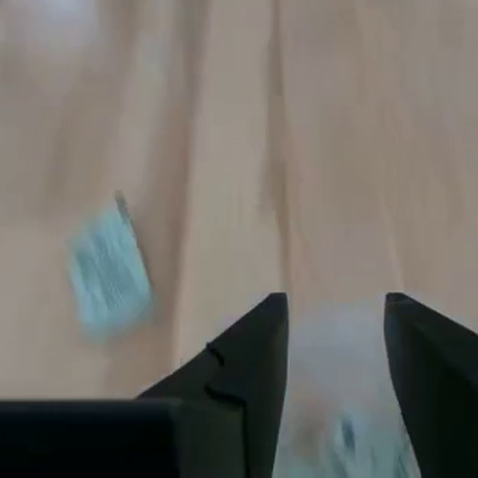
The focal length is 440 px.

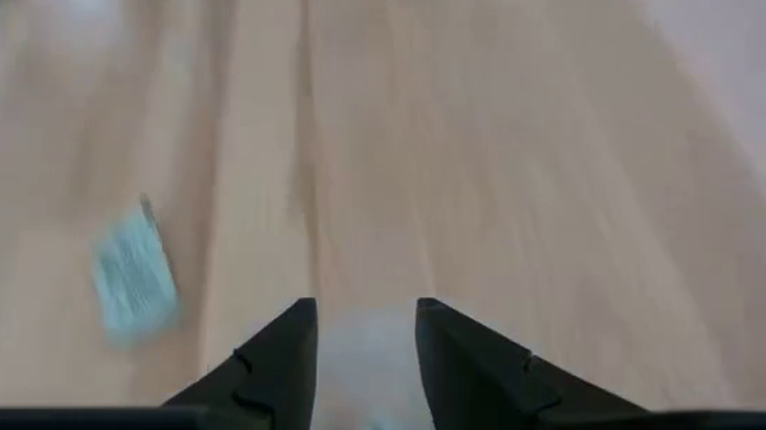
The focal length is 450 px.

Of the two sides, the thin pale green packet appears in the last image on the left.
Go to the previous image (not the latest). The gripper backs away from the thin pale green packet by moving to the right.
